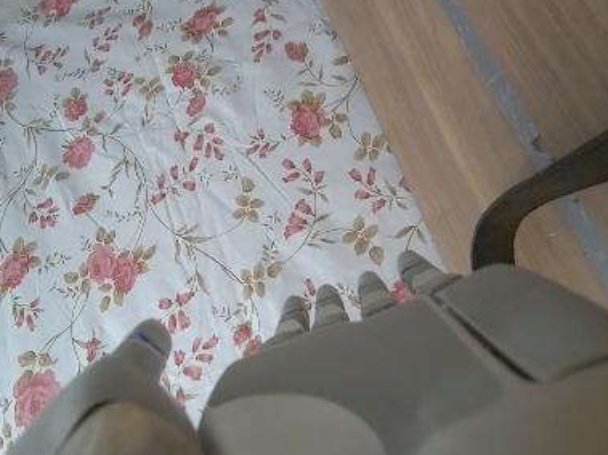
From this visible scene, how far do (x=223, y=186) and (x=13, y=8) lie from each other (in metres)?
0.784

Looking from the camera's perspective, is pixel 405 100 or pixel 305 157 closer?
pixel 405 100

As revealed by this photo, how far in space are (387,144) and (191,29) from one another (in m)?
0.415

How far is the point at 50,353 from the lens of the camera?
509mm

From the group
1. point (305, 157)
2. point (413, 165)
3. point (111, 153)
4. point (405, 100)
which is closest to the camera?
point (405, 100)

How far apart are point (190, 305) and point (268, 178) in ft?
0.685

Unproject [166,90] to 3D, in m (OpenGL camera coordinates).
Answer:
(-0.246, 0.223, -0.624)

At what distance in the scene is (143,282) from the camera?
0.526m

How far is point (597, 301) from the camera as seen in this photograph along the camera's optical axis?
22.5 centimetres

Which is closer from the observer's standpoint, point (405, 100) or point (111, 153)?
point (405, 100)

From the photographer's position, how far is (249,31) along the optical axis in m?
0.628

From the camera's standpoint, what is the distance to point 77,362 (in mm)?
501

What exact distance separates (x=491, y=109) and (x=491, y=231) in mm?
78

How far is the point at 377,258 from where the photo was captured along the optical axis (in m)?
0.491

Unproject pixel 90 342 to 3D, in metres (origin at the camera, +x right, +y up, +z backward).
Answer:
(-0.319, -0.157, -0.509)

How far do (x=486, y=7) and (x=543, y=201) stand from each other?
4.42 inches

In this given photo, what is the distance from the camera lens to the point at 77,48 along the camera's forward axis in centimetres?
69.1

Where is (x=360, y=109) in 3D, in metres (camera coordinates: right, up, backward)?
(0.083, 0.164, -0.553)

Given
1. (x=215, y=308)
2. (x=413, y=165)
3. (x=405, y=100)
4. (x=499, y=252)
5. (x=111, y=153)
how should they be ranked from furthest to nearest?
1. (x=111, y=153)
2. (x=215, y=308)
3. (x=413, y=165)
4. (x=405, y=100)
5. (x=499, y=252)

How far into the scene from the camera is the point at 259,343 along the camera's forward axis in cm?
48.1

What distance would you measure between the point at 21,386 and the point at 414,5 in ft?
2.188

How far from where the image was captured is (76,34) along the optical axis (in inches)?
27.68

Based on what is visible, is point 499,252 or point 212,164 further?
point 212,164
